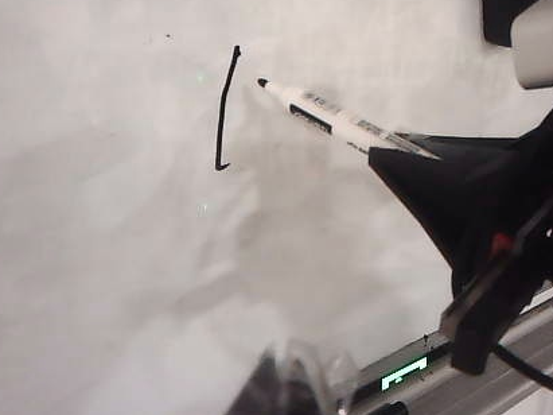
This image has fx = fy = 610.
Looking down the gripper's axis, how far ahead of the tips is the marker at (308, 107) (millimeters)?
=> ~218 millimeters
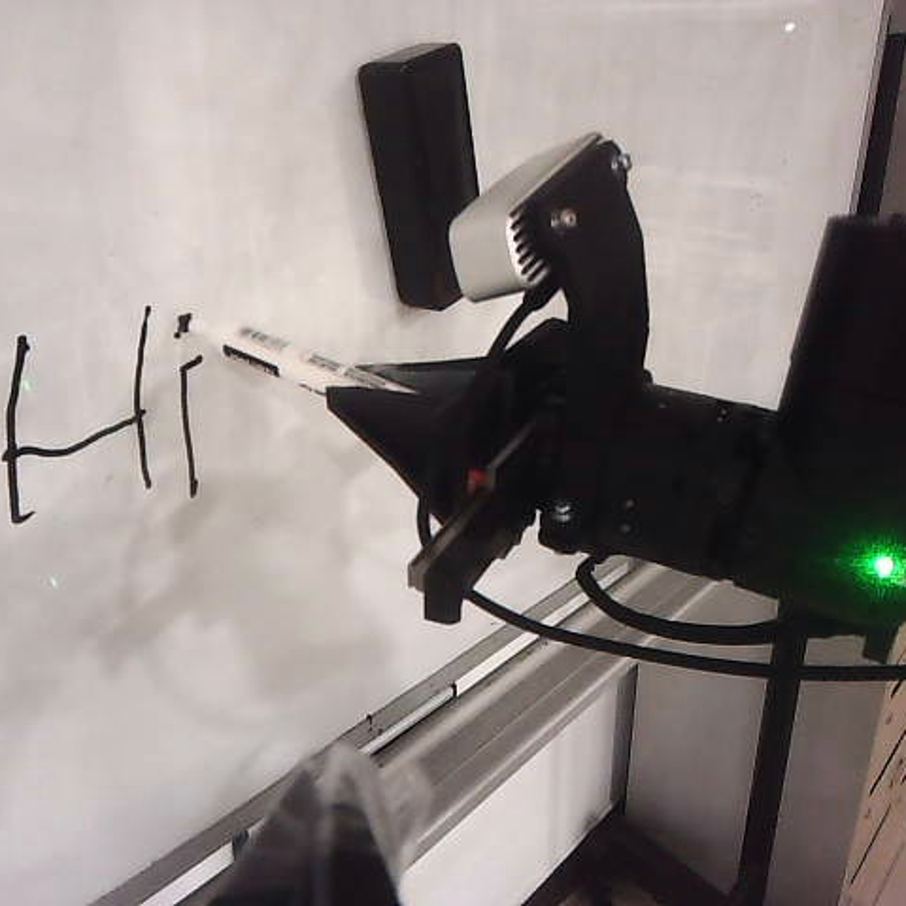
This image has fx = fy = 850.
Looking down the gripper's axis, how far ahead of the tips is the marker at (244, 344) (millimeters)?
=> ~270 millimeters
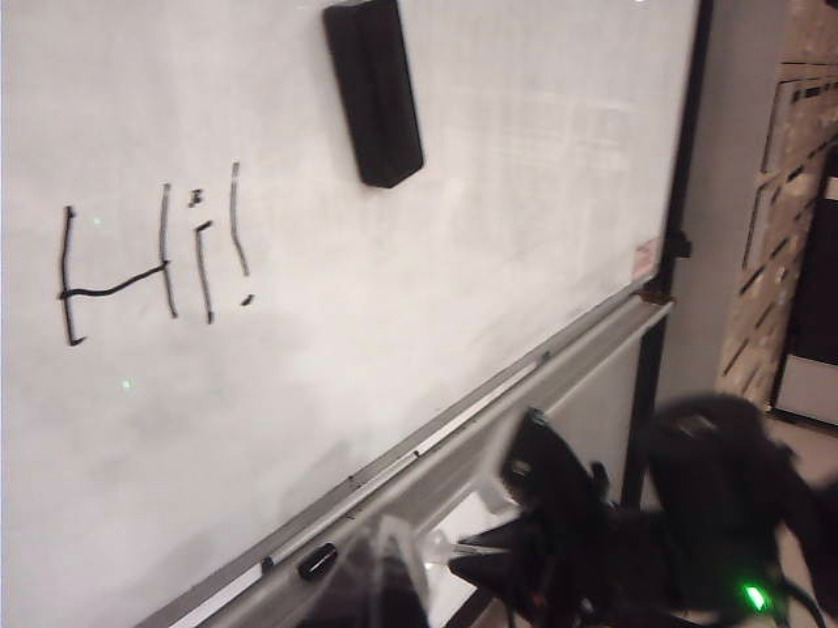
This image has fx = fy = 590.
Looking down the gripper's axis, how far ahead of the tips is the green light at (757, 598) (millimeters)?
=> ~129 millimeters
